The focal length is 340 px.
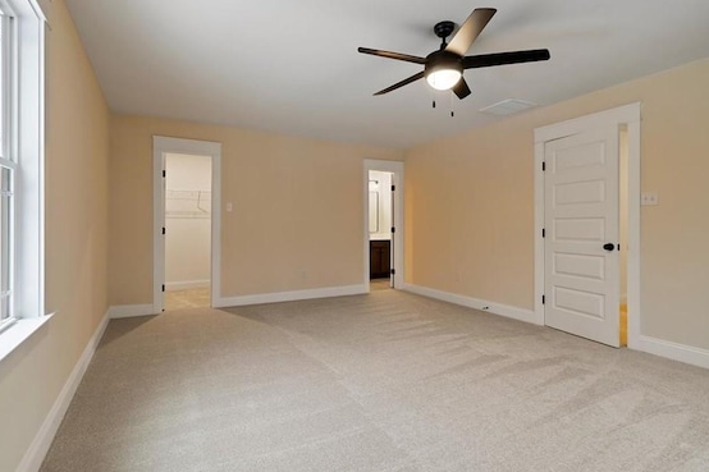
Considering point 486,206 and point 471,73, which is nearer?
point 471,73

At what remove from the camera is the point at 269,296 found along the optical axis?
499 centimetres

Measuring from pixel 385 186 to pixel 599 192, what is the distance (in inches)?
186

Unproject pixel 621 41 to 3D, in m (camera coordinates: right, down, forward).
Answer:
(1.94, -1.42, 2.66)

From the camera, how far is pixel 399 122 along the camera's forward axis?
4.55m

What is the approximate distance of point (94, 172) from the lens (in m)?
2.94

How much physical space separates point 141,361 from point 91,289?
0.78m

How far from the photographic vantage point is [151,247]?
4.22 metres

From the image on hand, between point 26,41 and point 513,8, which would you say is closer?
point 26,41

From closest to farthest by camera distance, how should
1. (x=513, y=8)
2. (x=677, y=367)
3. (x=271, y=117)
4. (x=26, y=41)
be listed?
(x=26, y=41) < (x=513, y=8) < (x=677, y=367) < (x=271, y=117)

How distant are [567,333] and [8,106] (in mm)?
4773

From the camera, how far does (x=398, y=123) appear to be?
4608 millimetres

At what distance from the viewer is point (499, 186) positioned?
4.57 meters

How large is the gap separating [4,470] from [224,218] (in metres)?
3.69

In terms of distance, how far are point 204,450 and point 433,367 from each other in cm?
174

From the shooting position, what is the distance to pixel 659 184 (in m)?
3.19

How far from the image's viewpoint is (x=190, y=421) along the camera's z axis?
74.9 inches

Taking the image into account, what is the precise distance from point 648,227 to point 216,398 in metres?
3.84

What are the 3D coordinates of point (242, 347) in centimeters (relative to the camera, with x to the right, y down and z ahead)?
(-105, 103, 312)

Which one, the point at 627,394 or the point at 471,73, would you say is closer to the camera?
the point at 627,394

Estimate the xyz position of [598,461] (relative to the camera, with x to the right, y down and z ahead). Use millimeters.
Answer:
(1144, 1064, 1702)

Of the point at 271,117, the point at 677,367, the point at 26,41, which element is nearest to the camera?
the point at 26,41

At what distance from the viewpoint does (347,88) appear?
11.2ft
